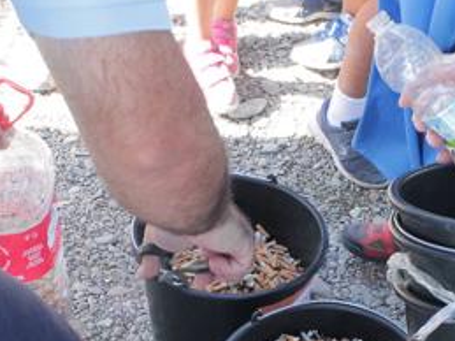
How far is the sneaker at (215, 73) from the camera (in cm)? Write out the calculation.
Opposite edges: (194, 40), (228, 114)
Physical size across the view ≈ 32.6 cm
Apparent size = √((228 - 194)² + (114 - 40)²) = 81 px
Focal length ≈ 1000 px
Depth = focal length × physical size / apparent size = 1000 × 32.6 / 81 = 402.5 cm
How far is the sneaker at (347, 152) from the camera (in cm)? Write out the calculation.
Opposite edges: (322, 100), (383, 188)
Physical size across the view ≈ 38.5 cm
Apparent size = √((383 - 322)² + (188 - 100)²) = 107 px
Depth = focal length × physical size / apparent size = 1000 × 38.5 / 107 = 359.8 cm
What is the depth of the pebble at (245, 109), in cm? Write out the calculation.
Opposite edges: (222, 116), (268, 102)
Physical size across the view ≈ 19.2 cm
Apparent size = √((268 - 222)² + (116 - 102)²) = 48 px
Depth = focal length × physical size / apparent size = 1000 × 19.2 / 48 = 400.0 cm
